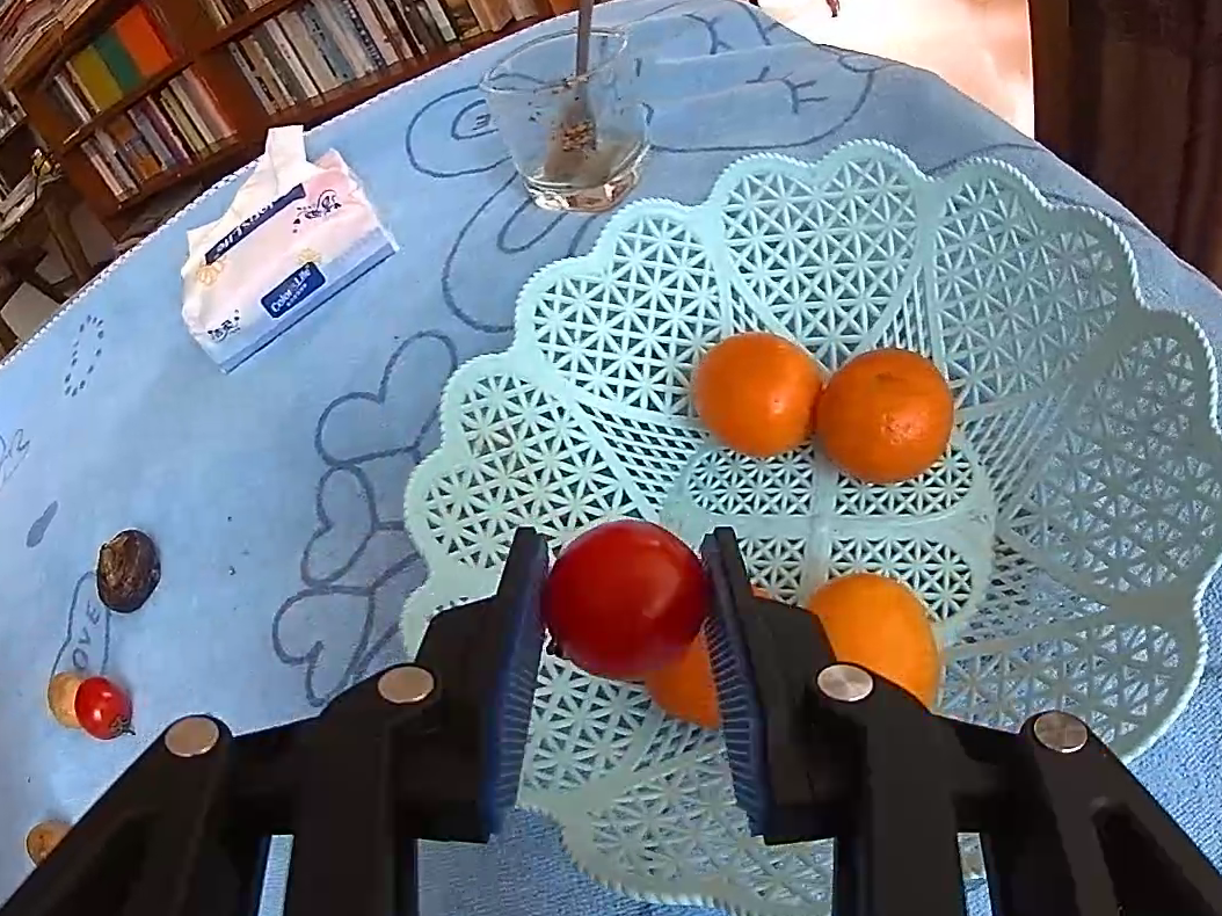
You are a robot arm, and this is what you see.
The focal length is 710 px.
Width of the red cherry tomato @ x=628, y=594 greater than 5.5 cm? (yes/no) No
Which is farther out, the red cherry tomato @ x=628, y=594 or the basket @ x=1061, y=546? Looks like the basket.
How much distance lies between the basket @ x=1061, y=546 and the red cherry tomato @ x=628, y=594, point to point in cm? Estimated: 12.6 cm.
